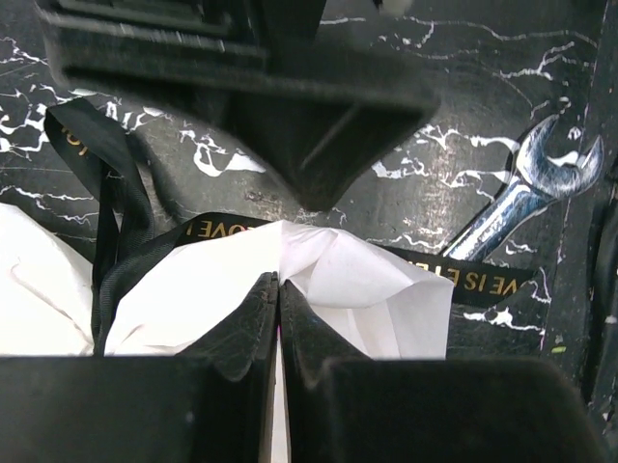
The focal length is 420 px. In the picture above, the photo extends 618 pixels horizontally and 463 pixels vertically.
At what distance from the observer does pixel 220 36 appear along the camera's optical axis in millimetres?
92

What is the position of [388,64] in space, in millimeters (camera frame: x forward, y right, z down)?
(121, 23, -48)

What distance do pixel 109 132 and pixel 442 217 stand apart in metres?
0.202

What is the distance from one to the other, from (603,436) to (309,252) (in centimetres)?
21.1

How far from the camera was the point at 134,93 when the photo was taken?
0.097 metres

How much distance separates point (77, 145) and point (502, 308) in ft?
0.870

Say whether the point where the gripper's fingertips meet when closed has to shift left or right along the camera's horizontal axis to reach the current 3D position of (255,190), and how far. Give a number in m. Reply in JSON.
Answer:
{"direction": "left", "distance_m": 0.021}

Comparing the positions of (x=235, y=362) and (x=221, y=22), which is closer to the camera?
(x=235, y=362)

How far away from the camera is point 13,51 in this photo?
255mm

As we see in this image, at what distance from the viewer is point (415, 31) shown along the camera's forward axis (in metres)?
0.244

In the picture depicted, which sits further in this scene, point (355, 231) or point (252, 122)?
point (355, 231)

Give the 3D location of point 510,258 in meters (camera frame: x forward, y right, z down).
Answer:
(0.240, 0.112, 0.015)

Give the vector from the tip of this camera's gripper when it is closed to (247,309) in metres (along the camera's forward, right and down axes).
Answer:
(-0.041, -0.005, 0.001)

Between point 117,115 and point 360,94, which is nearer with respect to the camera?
point 360,94

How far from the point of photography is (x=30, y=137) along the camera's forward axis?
25.4 centimetres

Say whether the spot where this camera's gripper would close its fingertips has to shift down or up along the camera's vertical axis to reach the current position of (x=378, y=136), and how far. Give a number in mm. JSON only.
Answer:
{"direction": "up", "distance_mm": 50}

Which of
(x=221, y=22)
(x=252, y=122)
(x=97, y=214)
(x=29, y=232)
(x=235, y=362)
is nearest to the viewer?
(x=235, y=362)

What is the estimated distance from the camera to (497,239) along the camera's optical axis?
238 mm

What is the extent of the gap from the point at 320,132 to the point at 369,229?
118 millimetres

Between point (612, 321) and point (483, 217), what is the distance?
9.3 cm

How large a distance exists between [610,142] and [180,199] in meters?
0.247

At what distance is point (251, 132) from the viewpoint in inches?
5.09

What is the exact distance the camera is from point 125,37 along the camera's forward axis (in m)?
0.084

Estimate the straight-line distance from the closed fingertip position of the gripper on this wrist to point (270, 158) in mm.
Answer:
45

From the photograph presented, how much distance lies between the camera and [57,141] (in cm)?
24.5

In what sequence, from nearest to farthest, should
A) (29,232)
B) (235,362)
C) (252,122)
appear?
(235,362) → (252,122) → (29,232)

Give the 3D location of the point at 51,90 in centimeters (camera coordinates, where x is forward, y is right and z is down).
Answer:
(25.4, -16.3, -9.0)
